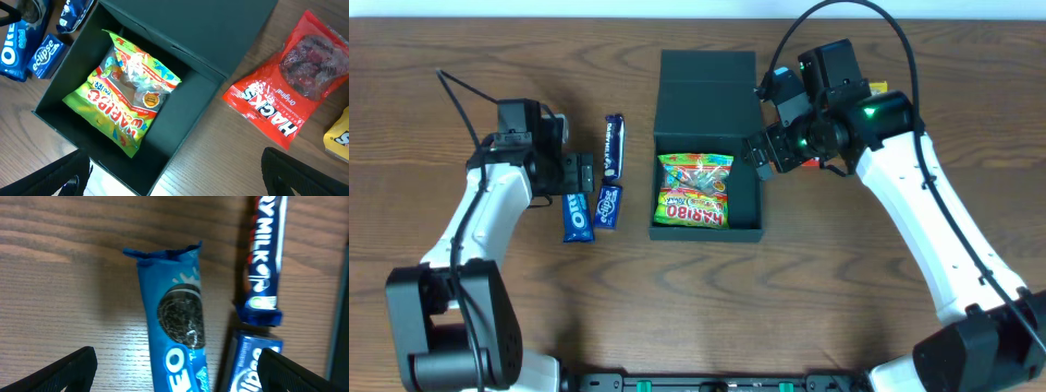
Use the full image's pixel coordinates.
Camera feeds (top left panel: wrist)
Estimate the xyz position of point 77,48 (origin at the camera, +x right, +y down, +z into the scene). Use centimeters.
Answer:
(-13.3, -6.7, 24.4)

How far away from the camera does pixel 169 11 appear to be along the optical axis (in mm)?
226

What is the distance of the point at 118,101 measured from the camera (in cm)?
27.2

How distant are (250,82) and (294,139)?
0.111m

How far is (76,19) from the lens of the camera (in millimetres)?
308

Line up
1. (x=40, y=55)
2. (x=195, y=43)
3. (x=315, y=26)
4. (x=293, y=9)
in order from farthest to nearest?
(x=40, y=55) > (x=293, y=9) > (x=315, y=26) > (x=195, y=43)

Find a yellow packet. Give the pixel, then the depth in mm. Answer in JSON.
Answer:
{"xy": [339, 137], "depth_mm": 235}

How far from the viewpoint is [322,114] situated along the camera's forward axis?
257 millimetres

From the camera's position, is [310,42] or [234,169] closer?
[310,42]

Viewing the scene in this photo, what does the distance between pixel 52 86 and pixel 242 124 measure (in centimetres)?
28.3

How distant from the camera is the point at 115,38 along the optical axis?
0.897 ft

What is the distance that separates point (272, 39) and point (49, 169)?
0.309 meters

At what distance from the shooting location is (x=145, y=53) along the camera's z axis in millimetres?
261

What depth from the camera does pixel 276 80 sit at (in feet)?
0.787

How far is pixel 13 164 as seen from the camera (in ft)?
1.120

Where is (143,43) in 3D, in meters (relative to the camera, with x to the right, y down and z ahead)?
(-0.050, -0.091, 0.301)

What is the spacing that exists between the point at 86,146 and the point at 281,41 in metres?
0.323
